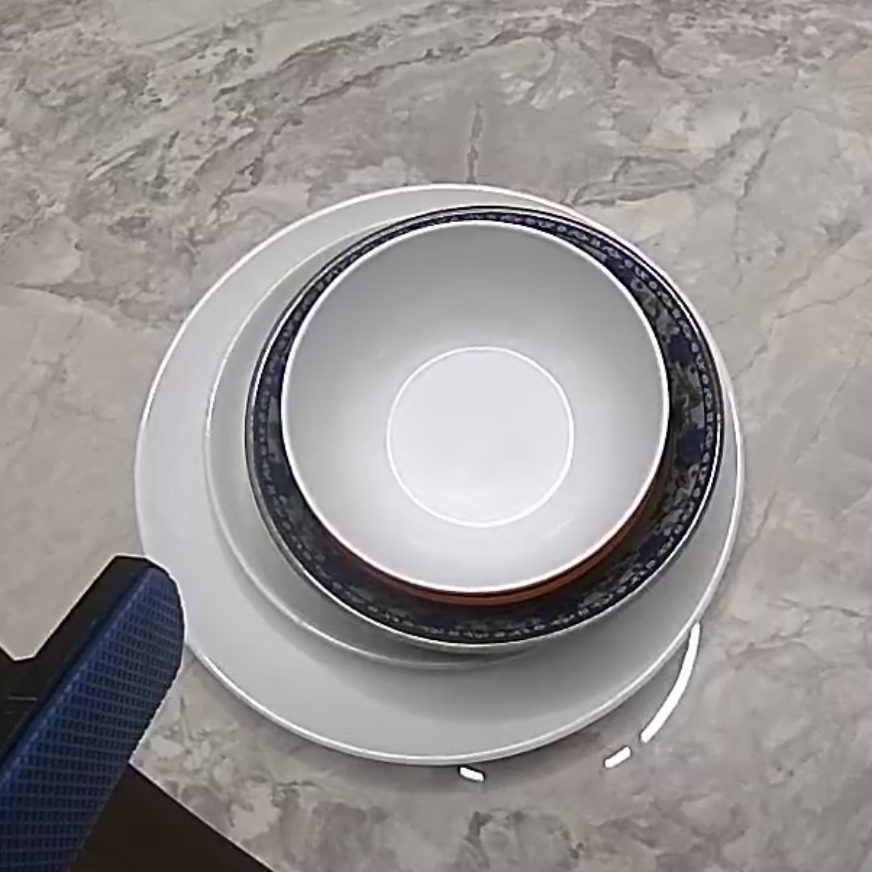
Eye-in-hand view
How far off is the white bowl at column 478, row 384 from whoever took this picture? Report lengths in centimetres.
Around 28.6 cm.
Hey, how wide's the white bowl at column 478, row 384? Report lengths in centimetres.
Around 11.2 cm.
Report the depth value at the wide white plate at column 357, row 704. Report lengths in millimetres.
Around 273 mm.
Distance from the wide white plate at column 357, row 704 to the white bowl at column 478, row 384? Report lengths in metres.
Around 0.116 m.
